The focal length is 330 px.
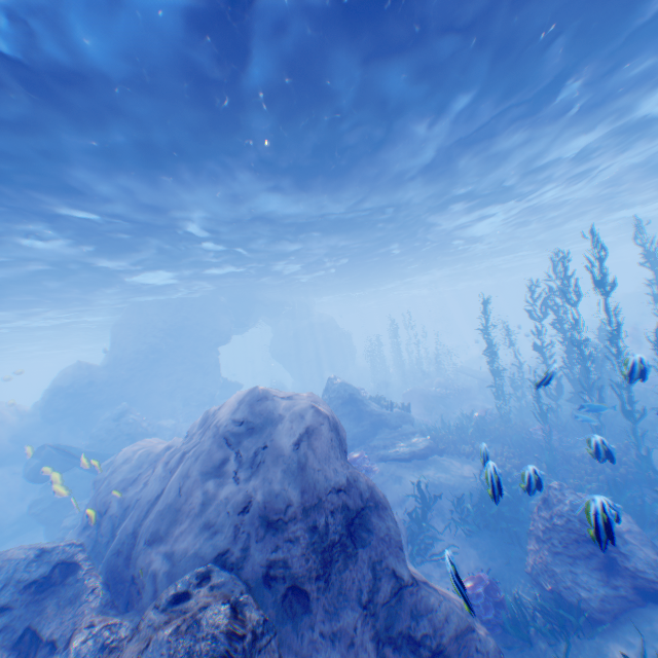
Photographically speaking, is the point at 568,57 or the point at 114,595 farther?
the point at 568,57

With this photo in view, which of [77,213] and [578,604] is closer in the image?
[578,604]

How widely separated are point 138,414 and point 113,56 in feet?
64.9

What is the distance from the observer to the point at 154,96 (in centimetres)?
754

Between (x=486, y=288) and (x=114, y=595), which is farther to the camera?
(x=486, y=288)

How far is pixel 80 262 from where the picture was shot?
16516mm

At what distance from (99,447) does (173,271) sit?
11091 mm

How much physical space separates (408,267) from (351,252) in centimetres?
1204

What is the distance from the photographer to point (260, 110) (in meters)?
8.57

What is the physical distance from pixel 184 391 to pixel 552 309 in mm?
26438

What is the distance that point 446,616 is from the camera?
5.24 meters

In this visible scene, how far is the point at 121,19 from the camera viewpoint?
5812mm

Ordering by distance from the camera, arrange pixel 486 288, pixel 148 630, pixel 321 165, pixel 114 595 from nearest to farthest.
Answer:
1. pixel 148 630
2. pixel 114 595
3. pixel 321 165
4. pixel 486 288

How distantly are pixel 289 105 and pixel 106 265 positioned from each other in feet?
47.0

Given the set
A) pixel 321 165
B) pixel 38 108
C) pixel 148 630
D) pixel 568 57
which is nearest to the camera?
pixel 148 630

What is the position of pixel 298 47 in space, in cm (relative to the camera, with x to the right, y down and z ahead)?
(-64, -598, 700)

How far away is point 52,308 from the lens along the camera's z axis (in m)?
24.3

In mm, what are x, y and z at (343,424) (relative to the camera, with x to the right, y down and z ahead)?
(738, 4711, 16297)

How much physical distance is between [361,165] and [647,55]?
839cm

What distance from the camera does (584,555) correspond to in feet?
23.3

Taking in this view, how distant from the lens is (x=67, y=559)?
21.2ft

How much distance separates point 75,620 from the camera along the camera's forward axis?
17.2 feet

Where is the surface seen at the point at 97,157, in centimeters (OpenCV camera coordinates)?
(-649, -479, 920)
